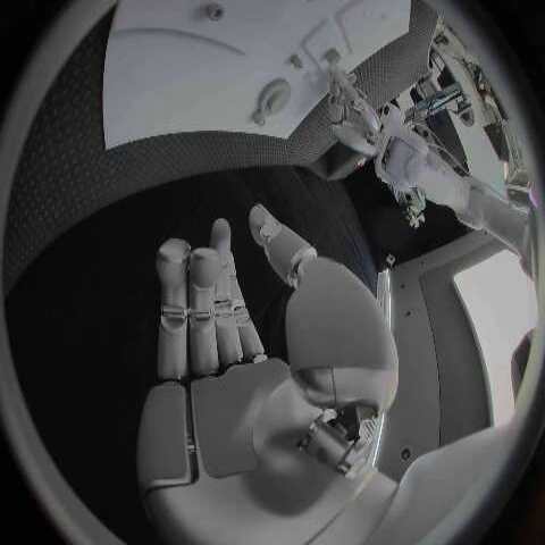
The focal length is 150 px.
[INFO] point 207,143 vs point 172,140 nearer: Point 172,140
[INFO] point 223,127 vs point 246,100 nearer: Point 246,100
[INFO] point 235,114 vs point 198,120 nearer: Point 198,120
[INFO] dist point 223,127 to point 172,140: 0.09 metres
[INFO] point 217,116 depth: 0.18 metres
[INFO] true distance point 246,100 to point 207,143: 0.09 metres
